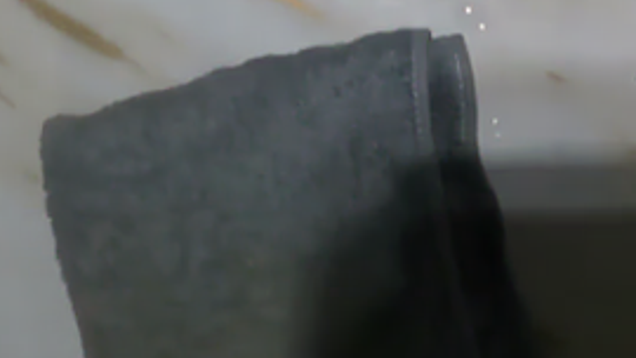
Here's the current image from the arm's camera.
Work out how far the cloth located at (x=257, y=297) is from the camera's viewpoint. about 385 millimetres
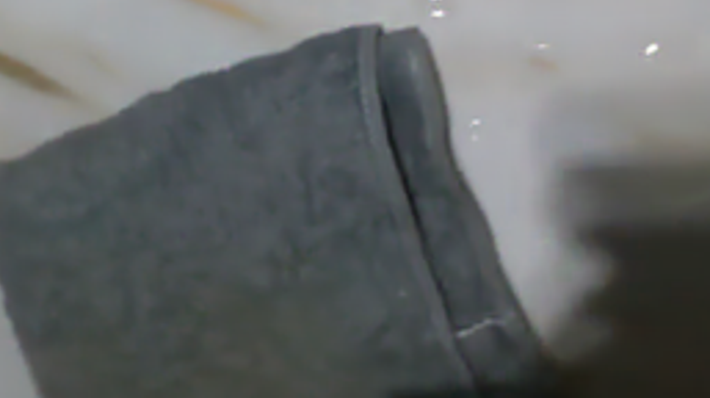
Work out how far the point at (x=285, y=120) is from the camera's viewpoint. about 385 millimetres
